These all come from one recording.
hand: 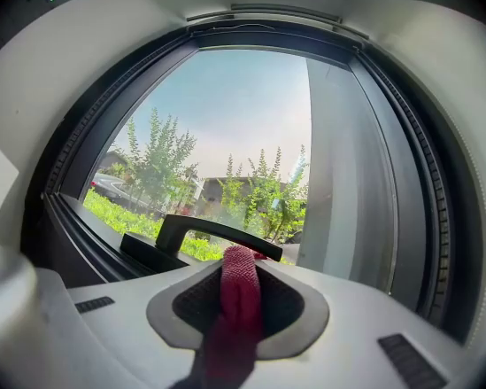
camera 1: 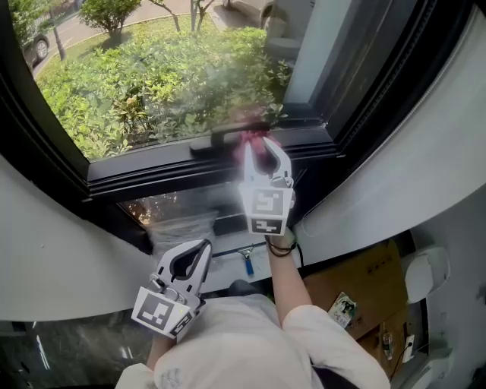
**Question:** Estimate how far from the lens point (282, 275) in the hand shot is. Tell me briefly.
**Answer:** 0.075m or so.

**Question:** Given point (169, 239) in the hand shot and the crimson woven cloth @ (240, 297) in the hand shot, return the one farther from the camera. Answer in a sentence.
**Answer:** Point (169, 239) in the hand shot is the more distant one.

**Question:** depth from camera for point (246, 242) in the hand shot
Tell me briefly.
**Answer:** 0.118m from the camera.

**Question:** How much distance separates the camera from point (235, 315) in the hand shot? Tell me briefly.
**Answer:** Looks like 0.069m.

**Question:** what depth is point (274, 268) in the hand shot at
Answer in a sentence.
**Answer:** It's roughly 0.086m from the lens.

